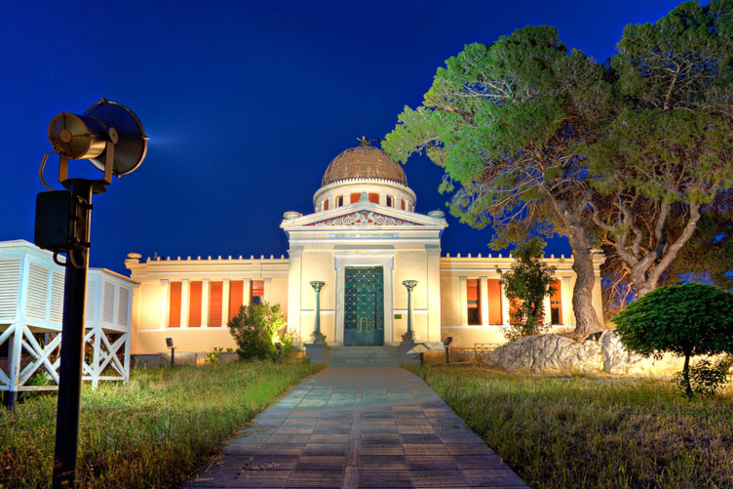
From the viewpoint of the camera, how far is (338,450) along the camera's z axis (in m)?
5.43

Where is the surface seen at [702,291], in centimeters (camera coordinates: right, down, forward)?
(573, 80, 881)

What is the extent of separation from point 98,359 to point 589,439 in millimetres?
9226

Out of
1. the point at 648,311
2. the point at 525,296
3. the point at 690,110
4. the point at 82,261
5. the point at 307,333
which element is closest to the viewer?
the point at 82,261

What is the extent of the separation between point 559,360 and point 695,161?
7831 millimetres

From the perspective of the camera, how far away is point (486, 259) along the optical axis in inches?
1129

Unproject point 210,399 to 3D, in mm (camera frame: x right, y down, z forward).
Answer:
(-2583, 2563, 8513)

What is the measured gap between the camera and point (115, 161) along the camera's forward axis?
3729 millimetres

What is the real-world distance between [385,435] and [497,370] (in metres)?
12.1

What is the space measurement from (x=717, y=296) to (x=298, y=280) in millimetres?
19795

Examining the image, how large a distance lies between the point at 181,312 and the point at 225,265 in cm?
343

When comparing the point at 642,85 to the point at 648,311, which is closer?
the point at 648,311

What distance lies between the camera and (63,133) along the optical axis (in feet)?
10.8

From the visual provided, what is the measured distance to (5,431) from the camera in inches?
229

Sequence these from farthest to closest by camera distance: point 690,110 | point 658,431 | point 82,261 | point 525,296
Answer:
point 525,296, point 690,110, point 658,431, point 82,261

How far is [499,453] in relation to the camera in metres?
5.22

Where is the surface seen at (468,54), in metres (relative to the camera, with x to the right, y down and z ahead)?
(3.53, -6.58, 17.91)

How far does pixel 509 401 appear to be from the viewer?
313 inches

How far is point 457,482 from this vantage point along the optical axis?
436 centimetres

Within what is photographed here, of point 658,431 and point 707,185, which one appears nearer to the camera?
point 658,431

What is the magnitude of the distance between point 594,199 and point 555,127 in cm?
457

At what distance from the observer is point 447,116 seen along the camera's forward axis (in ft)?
61.0

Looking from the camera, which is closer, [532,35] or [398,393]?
[398,393]
